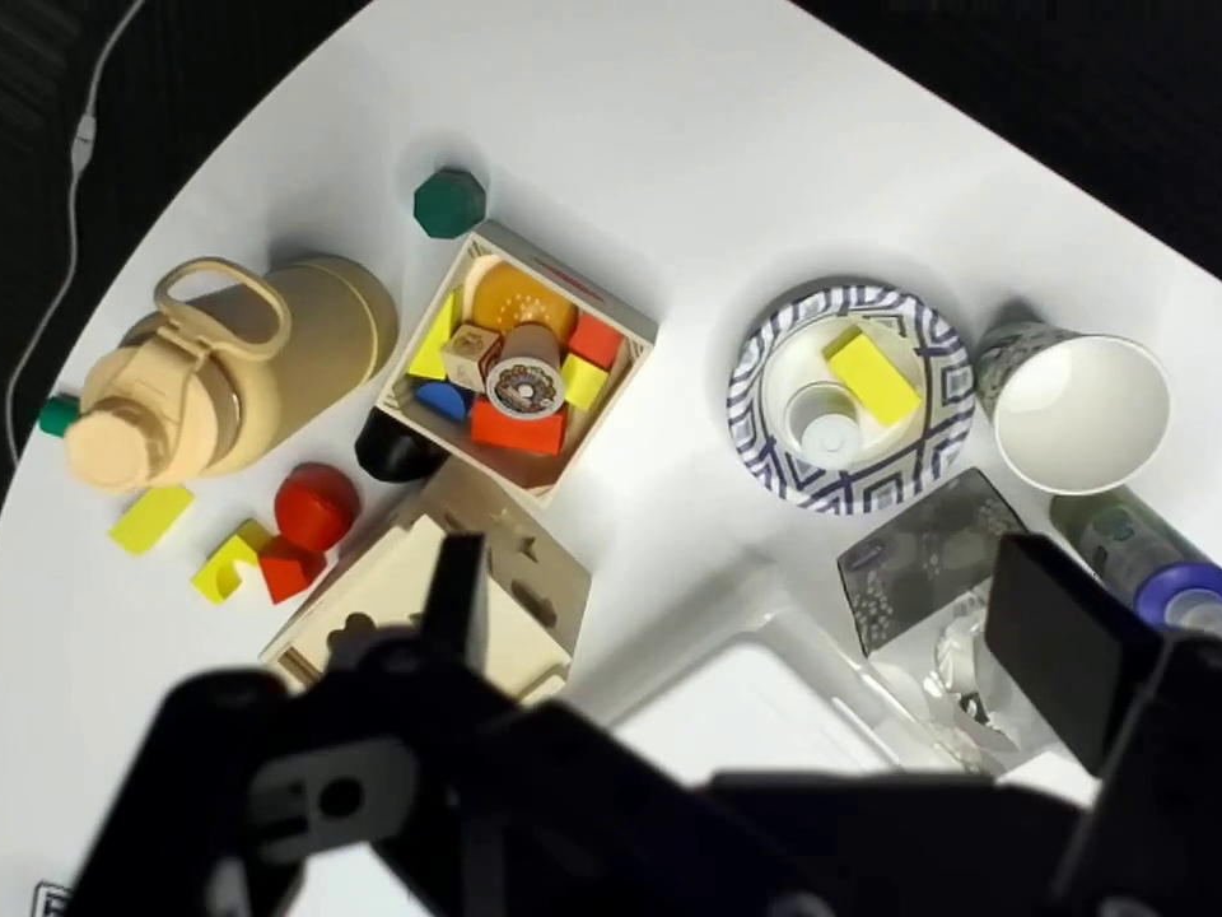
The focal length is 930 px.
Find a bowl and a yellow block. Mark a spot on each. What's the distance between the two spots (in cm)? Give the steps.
Bowl: pixel (755, 395), depth: about 61.0 cm
Yellow block: pixel (873, 377), depth: about 58.0 cm
Gap across the image: about 6.8 cm
Depth gap = 61.0 - 58.0 = 3.0 cm
Distance = sqrt(gap across the image^2 + depth gap^2) = sqrt(6.8^2 + 3.0^2) = 7.4 cm
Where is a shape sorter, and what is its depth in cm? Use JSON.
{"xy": [392, 586], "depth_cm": 53.9}
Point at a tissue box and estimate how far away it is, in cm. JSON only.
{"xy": [923, 559], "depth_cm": 59.3}
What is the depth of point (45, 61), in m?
1.347
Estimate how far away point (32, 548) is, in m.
0.736
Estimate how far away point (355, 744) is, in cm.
11.2
